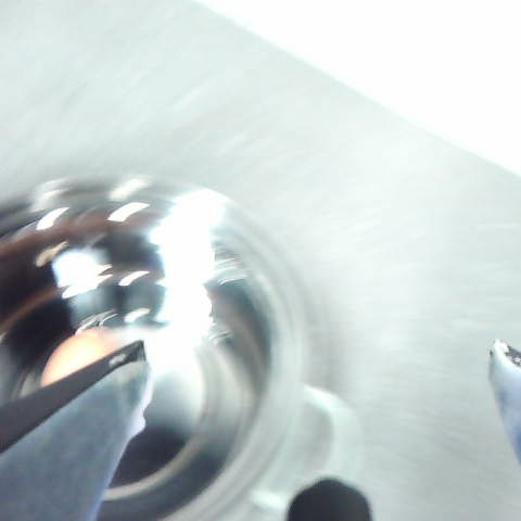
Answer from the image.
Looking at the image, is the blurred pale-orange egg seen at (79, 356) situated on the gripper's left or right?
Left, I think.

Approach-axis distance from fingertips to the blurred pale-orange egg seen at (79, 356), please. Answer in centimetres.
15.0 cm forward.

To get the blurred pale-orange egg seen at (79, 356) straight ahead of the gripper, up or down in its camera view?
In the picture, down.

